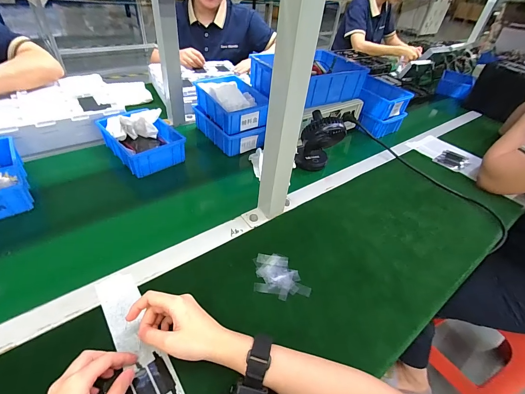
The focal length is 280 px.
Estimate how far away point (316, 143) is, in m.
0.622
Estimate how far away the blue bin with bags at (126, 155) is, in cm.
65.5
